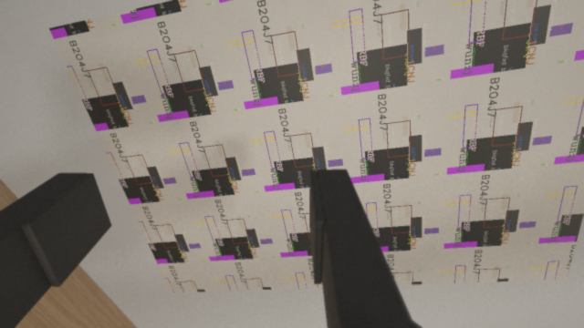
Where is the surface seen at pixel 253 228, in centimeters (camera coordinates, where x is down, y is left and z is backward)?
(4.6, 2.8, -21.7)

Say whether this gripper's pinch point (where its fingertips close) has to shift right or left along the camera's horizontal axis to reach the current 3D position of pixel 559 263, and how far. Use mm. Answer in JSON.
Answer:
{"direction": "right", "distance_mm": 205}

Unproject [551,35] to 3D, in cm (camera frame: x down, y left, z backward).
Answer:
(-6.3, -12.6, -14.6)

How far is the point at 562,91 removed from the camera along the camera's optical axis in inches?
6.13

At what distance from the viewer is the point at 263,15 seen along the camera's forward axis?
15.7 cm

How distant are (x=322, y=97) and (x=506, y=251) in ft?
0.529

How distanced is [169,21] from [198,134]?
65mm

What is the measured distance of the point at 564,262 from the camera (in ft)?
0.652

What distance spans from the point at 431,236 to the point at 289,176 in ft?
0.340

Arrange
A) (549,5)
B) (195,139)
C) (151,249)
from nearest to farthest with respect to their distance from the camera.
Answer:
(549,5) < (195,139) < (151,249)

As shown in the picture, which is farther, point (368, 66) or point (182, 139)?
point (182, 139)

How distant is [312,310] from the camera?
246mm

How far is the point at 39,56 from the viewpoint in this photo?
18.1cm

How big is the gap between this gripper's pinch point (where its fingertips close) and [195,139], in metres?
0.105

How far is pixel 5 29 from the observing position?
0.580ft

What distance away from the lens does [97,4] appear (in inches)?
6.49

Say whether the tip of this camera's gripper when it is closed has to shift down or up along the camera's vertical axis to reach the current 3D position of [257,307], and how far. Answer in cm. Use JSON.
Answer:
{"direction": "down", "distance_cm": 11.0}

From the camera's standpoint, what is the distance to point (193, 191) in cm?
21.0

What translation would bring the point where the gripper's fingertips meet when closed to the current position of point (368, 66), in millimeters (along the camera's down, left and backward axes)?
(-64, -68, -65)

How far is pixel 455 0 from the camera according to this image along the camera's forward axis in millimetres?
144

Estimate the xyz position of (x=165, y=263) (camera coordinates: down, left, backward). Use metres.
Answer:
(0.081, 0.102, -0.243)

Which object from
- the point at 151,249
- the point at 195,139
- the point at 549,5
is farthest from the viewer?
the point at 151,249

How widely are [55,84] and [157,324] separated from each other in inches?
8.66

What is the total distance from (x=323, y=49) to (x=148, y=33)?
0.098m

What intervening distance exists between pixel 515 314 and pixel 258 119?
0.235m

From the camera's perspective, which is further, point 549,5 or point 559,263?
point 559,263

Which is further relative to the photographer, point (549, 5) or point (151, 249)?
point (151, 249)
